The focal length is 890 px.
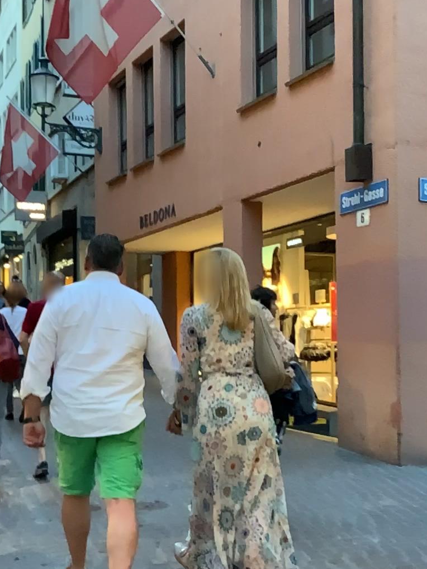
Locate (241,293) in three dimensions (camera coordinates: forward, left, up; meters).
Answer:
(4.22, -0.13, -0.04)

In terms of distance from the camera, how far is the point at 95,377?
13.0 ft

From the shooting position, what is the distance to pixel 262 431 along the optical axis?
4.08 m

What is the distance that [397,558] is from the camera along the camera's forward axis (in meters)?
4.66

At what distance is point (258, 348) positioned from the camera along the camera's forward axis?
164 inches

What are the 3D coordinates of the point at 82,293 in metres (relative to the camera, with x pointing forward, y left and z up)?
(4.08, 0.59, -0.04)

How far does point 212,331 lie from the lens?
4.17 meters

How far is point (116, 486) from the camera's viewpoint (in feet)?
13.0

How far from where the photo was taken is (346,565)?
455 centimetres

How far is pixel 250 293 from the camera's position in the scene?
4.24 metres

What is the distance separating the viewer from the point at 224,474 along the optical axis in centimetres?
409
